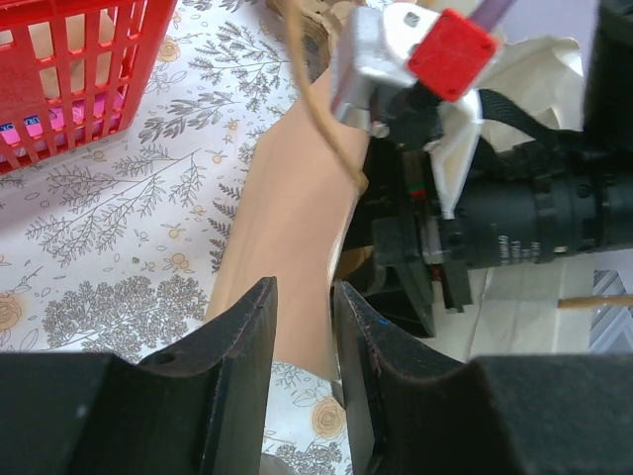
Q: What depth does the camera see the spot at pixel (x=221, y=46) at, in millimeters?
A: 416
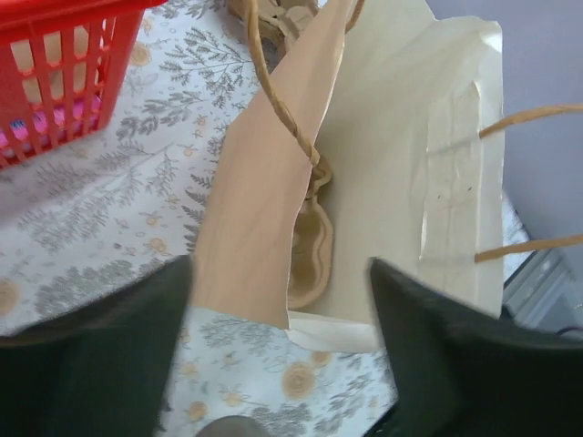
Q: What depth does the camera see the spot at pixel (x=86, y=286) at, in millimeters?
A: 339
